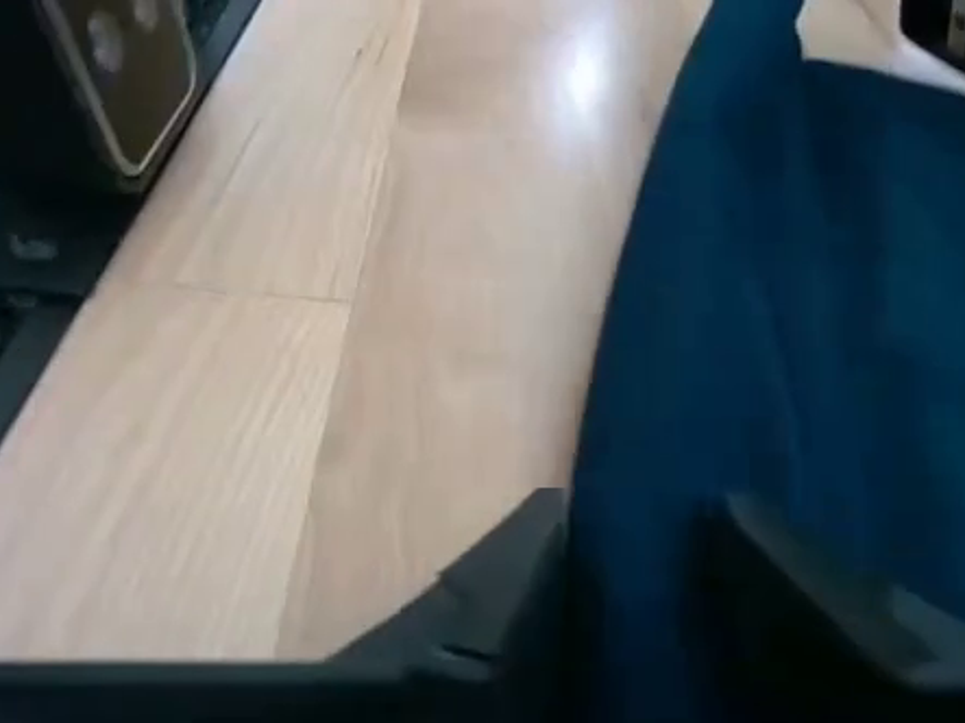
How far forward is the blue fabric @ [920, 349], measured from the fingertips along where the gripper points? Answer in m. 0.048
Does the blue fabric @ [920, 349] lie left or right of the jaws? right
camera view, up or down, to get the fingers pointed at the blue fabric @ [920, 349] up
